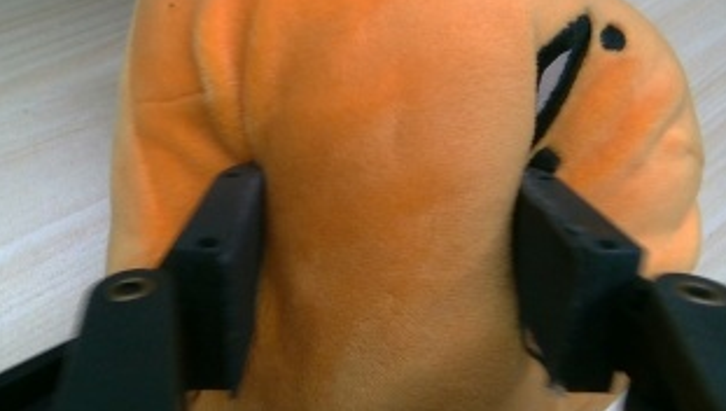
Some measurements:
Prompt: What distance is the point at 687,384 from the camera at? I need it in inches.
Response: 2.3 inches

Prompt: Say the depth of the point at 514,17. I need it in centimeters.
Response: 8.5 centimeters

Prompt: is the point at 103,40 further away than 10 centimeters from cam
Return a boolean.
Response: true

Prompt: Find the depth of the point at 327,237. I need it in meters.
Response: 0.088 meters

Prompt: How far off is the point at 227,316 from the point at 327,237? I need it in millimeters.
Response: 23 millimeters

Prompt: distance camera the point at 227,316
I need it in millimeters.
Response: 72 millimeters

